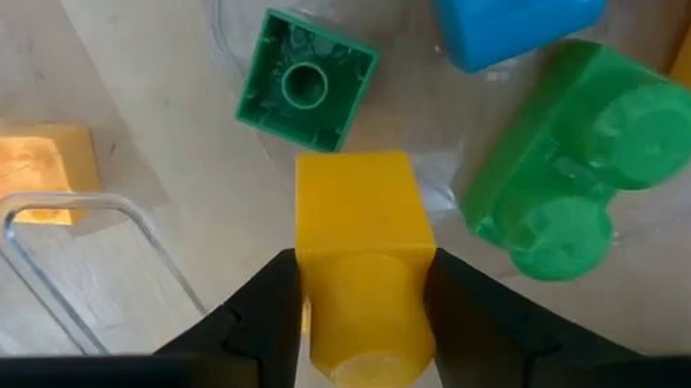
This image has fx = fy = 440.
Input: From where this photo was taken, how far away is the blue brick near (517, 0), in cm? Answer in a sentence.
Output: From where the picture was taken, the blue brick near (517, 0) is about 10 cm away.
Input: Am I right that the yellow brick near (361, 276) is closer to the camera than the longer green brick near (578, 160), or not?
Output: Yes
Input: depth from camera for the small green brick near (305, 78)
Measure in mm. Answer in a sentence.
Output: From the lens, the small green brick near (305, 78) is about 127 mm away.
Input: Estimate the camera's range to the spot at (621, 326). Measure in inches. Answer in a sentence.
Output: Along the camera's viewing axis, the spot at (621, 326) is 7 in out.
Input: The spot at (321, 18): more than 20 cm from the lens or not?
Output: No
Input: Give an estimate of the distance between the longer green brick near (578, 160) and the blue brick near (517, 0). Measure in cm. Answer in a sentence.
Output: The Euclidean distance from the longer green brick near (578, 160) to the blue brick near (517, 0) measures 5 cm.
